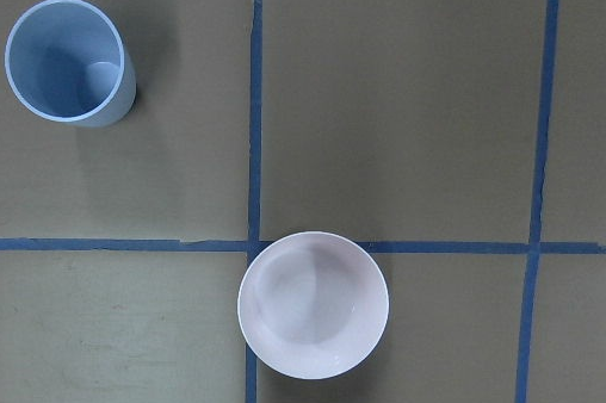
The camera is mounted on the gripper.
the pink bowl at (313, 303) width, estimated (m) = 0.12
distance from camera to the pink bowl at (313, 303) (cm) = 48
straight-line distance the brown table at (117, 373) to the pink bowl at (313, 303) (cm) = 19
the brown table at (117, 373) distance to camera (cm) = 49
